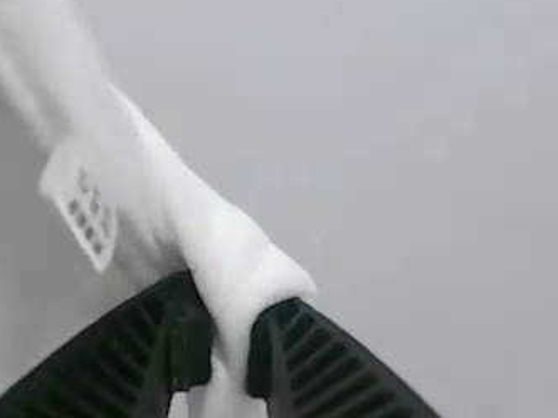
Less than 100 centimetres from the camera: is that where the surface at (x=434, y=363) is?
Options: No | Yes
Yes
What is the distance between the camera and the surface at (x=459, y=118)?
Options: 43.8 centimetres | 23.8 centimetres | 13.0 centimetres
43.8 centimetres
If I'm looking through this camera, how far away is the surface at (x=367, y=15)?
Options: 4.2 centimetres | 9.0 centimetres | 19.2 centimetres | 40.9 centimetres
40.9 centimetres
How much distance separates the camera from the surface at (x=447, y=118)?
Options: 43.9 centimetres | 20.1 centimetres
43.9 centimetres
From the viewpoint of this shot, is the surface at (x=459, y=160) under 80 centimetres away?
Options: No | Yes
Yes
Give the depth of the surface at (x=343, y=78) relative to the camera.
Options: 42.7 centimetres | 87.3 centimetres
42.7 centimetres
I want to know how far the surface at (x=506, y=257) is from the camera.
Options: 11.8 centimetres | 30.3 centimetres | 48.5 centimetres | 18.9 centimetres
48.5 centimetres
How far is the surface at (x=343, y=78) located from the surface at (x=434, y=363)?
Options: 32.5 centimetres | 71.0 centimetres | 48.0 centimetres | 22.0 centimetres
22.0 centimetres
